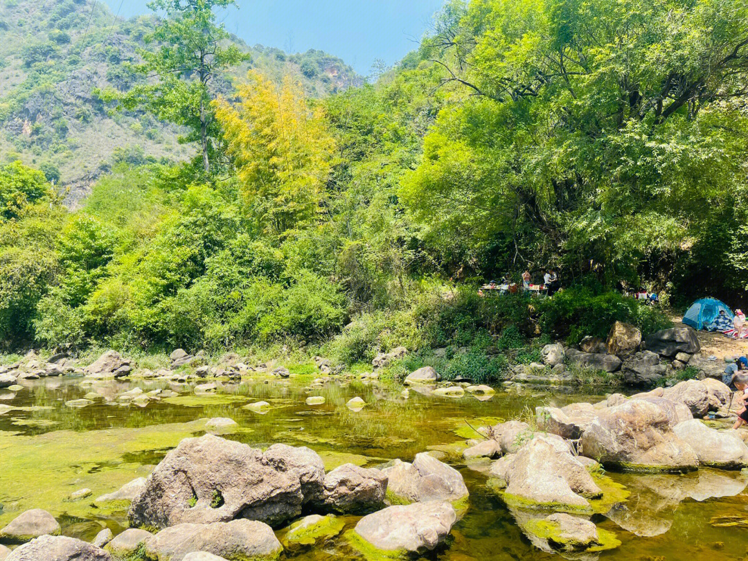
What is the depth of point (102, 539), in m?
4.793
